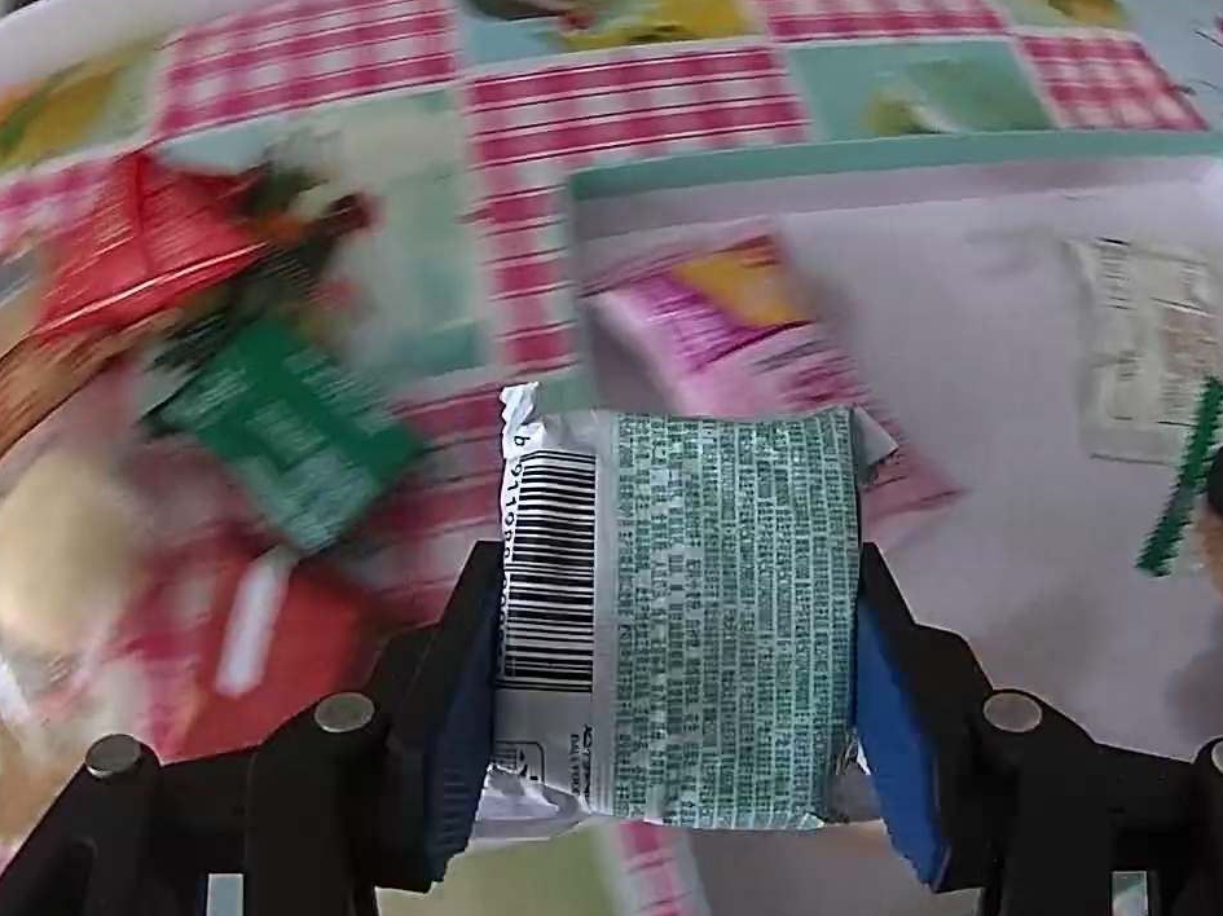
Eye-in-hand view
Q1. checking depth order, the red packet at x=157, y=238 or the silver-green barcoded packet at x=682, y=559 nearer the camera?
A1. the silver-green barcoded packet

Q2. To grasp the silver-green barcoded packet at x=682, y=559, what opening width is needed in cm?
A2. 4.6 centimeters

